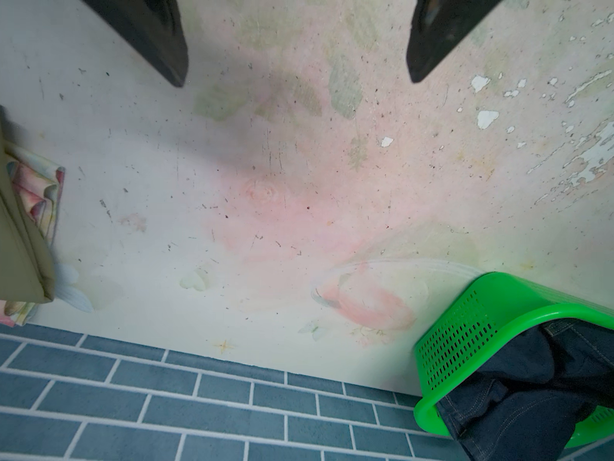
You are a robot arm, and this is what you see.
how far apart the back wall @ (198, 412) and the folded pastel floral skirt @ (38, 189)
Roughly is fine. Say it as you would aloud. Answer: thirty-five centimetres
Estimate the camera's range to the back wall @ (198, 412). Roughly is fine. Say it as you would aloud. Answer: forty centimetres
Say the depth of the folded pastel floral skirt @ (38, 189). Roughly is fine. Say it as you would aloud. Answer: twenty-five centimetres
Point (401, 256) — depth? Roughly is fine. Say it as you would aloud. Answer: thirty-five centimetres
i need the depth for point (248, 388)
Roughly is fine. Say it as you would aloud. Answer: forty-six centimetres
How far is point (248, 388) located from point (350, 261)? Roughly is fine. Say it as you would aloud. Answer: twenty-nine centimetres
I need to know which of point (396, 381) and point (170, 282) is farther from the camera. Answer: point (396, 381)
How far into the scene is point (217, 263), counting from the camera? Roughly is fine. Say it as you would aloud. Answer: thirty-four centimetres
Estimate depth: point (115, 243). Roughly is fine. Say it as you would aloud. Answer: thirty-one centimetres
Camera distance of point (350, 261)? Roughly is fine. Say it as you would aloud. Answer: thirty-five centimetres
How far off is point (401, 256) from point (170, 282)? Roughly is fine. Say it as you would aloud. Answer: thirty-one centimetres
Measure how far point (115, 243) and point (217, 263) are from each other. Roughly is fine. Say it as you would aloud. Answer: twelve centimetres
